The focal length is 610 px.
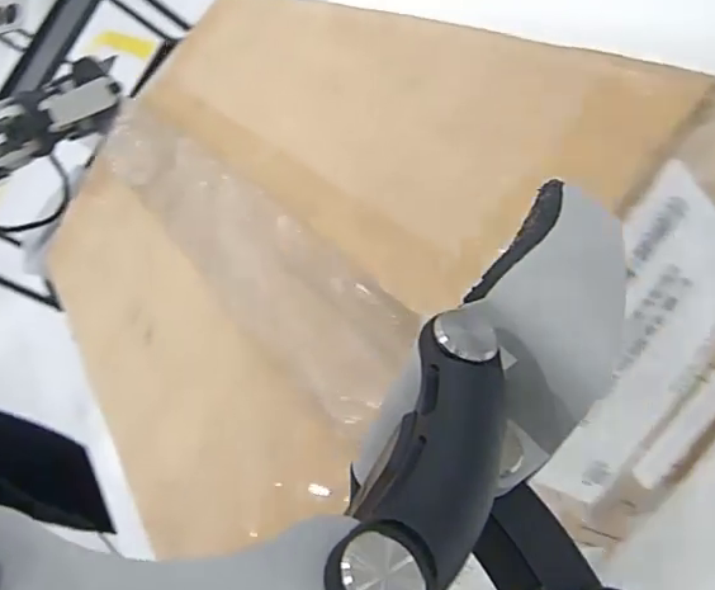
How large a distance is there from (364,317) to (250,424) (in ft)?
0.194

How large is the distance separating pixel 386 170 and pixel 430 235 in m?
0.035

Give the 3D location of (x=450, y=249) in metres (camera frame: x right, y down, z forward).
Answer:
(0.027, -0.014, 0.209)

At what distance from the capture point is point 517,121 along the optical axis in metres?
0.209

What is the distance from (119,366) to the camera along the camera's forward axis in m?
0.297

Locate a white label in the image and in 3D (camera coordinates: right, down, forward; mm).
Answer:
(676,319), at (99, 7, 227)

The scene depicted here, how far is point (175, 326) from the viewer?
0.283 meters

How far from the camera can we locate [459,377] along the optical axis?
79mm

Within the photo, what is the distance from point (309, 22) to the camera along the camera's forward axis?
0.988 ft

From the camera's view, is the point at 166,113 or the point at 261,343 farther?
the point at 166,113

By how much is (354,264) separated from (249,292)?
54 millimetres

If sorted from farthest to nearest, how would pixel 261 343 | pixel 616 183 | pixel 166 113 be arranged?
1. pixel 166 113
2. pixel 261 343
3. pixel 616 183

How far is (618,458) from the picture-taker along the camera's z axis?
10.32 inches

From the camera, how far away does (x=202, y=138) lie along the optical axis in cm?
32.8

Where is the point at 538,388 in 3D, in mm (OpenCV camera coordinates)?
(21, 11, 86)

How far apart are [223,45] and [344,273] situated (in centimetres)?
19.7

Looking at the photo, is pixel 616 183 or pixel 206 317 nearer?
pixel 616 183

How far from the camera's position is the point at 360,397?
211 mm
